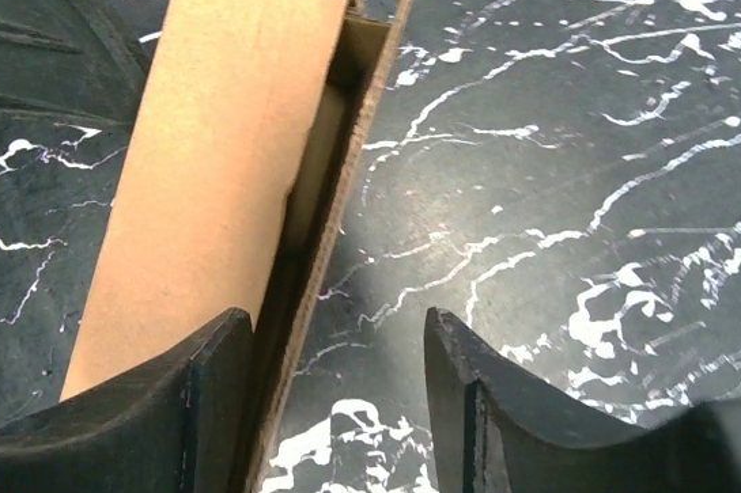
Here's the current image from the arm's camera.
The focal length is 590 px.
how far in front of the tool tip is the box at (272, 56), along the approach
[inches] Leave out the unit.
2.5

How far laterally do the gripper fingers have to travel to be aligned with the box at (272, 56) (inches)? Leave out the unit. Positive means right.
-0.7

